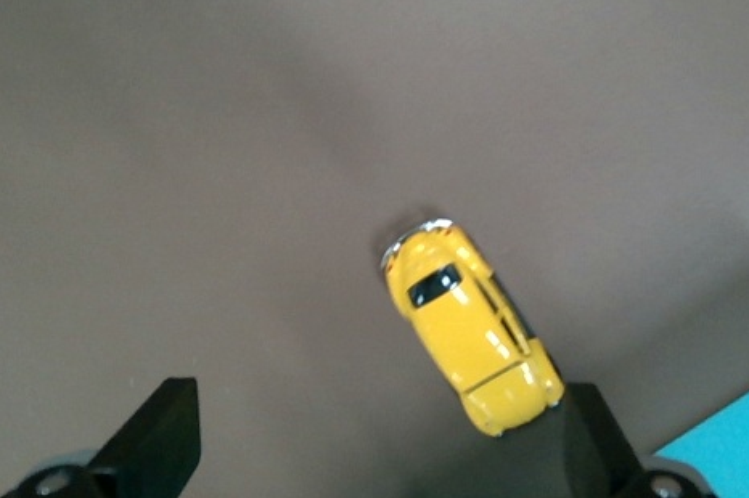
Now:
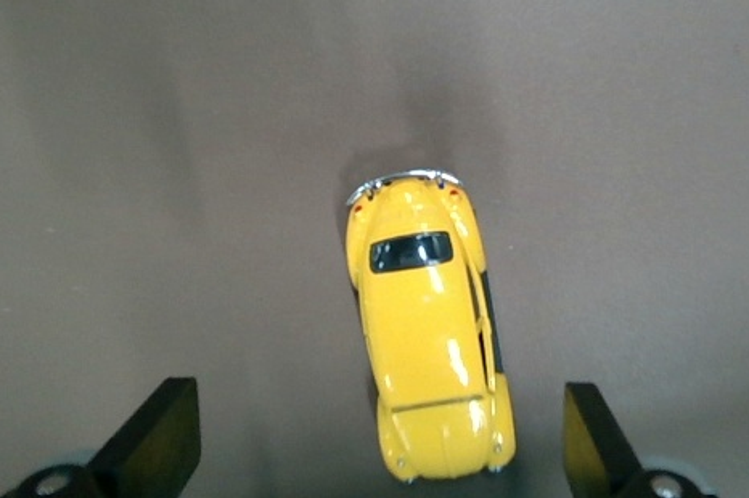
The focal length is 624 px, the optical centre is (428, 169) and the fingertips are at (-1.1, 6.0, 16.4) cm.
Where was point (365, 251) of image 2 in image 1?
[405, 296]
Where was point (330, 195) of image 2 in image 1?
[368, 264]
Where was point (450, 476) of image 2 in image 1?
[526, 421]
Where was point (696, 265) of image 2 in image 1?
[641, 210]
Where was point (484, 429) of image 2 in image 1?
[535, 381]
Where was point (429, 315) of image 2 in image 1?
[464, 321]
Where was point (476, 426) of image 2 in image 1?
[529, 380]
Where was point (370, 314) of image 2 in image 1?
[425, 336]
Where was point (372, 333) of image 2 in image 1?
[431, 348]
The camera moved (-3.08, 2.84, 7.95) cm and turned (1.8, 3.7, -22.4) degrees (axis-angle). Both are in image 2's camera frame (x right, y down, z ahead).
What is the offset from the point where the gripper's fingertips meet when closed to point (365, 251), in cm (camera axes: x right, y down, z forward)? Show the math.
Match in image 1: (405, 296)
Lens distortion: small
Corrected for the turn = (405, 296) rotated by (-1.8, -3.7, 22.4) degrees = (314, 291)
Parallax in x = 314 - 365 = -51 px
Pixels from centre = 314 - 428 = -114 px
Depth = (focal length · move right - pixels from centre · move ahead) / parallax = (624 · (-3.08) - (-114) · 7.95) / (-51) = (-1921.92 - (-906.3)) / (-51) = -1015.62 / (-51) = 19.9 cm
Right of the camera = (x - centre x) · depth / focal length = (365 - 428) · 19.9 / 624 = -2.0 cm
Down from the camera = (y - centre y) · depth / focal length = (251 - 169) · 19.9 / 624 = 2.6 cm
Offset = (right, down, depth) - fingertips = (-2.0, 2.6, 19.9) - (-1.1, 6.0, 16.4) = (-0.9, -3.4, 3.5) cm
Would the fingertips close on that exact spot? no
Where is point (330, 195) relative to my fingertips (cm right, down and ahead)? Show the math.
Match in image 1: (368, 264)
Lens distortion: small
Corrected for the turn = (368, 264) rotated by (-1.8, -3.7, 22.4) degrees = (292, 246)
Parallax in y = 246 - 195 = 51 px
Pixels from centre = 246 - 169 = 77 px
Depth = (focal length · move down - pixels from centre · move ahead) / parallax = (624 · 2.84 - 77 · 7.95) / 51 = (1772.16 - 612.15) / 51 = 1160.01 / 51 = 22.7 cm
Right of the camera = (x - centre x) · depth / focal length = (330 - 428) · 22.7 / 624 = -3.6 cm
Down from the camera = (y - centre y) · depth / focal length = (195 - 169) · 22.7 / 624 = 0.9 cm
Offset = (right, down, depth) - fingertips = (-3.6, 0.9, 22.7) - (-1.1, 6.0, 16.4) = (-2.5, -5.1, 6.3) cm
Would the fingertips close on that exact spot? no
